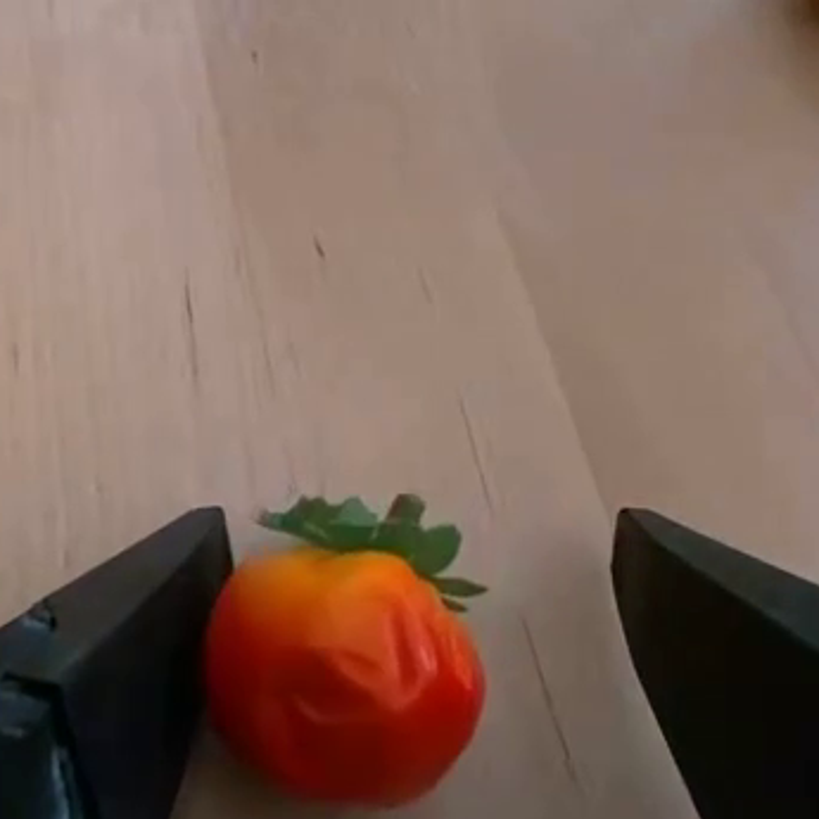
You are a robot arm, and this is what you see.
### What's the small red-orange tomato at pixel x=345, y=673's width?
My estimate is 3.1 cm.

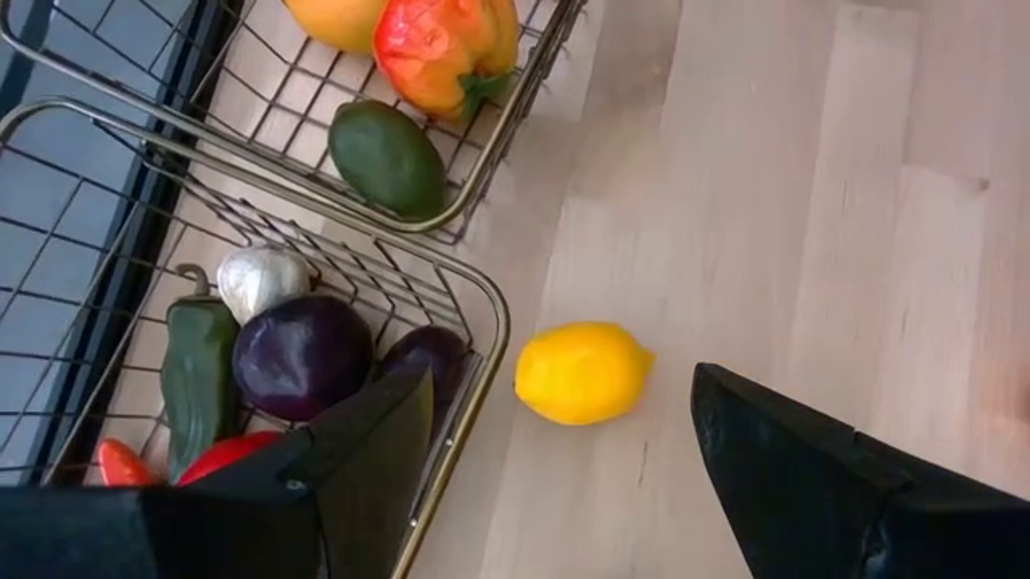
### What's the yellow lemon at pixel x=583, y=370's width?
My estimate is 6.7 cm.

